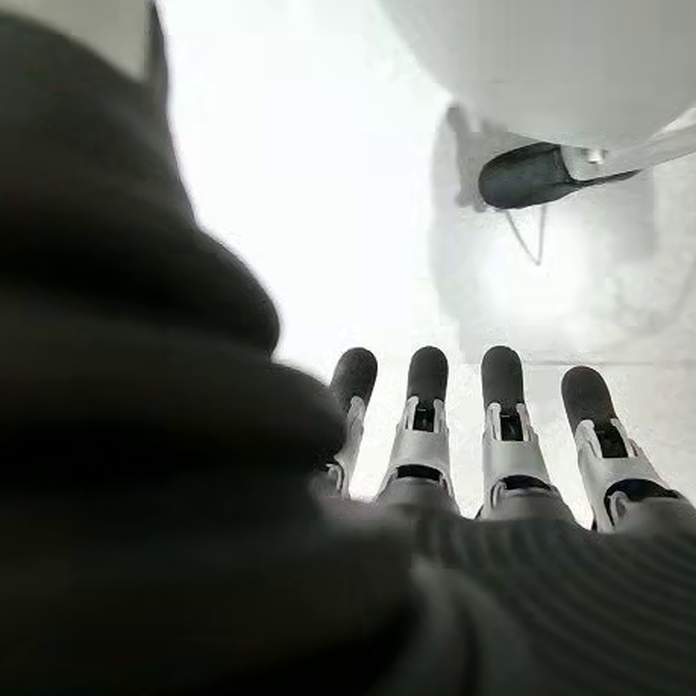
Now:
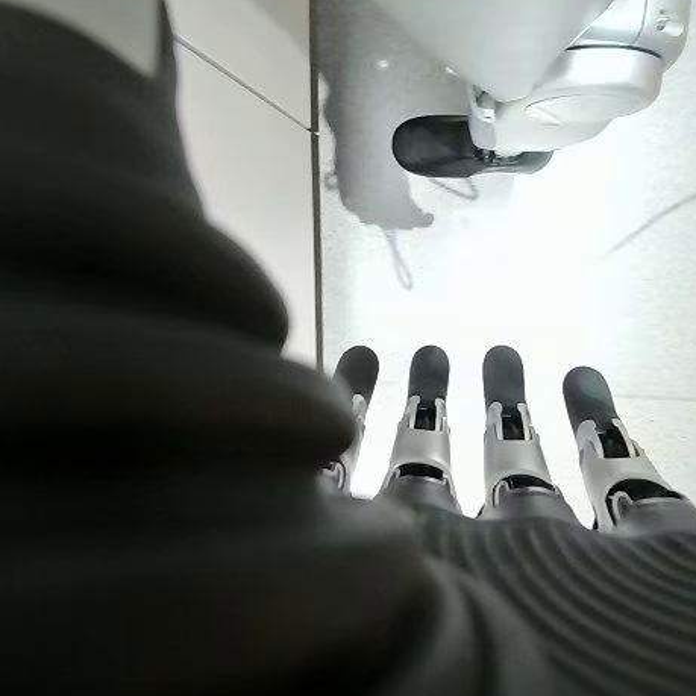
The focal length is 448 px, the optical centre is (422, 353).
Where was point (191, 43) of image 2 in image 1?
out of view
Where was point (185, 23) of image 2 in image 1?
out of view
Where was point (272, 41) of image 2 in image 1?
out of view
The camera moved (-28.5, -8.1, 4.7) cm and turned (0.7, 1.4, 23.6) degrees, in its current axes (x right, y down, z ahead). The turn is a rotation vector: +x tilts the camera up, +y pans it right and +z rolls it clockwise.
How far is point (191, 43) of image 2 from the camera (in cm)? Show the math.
Same point in image 1: out of view, so can't triangulate
Depth ~ 25.4 cm
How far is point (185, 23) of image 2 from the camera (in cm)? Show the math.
Same point in image 1: out of view, so can't triangulate
Depth ~ 24.9 cm
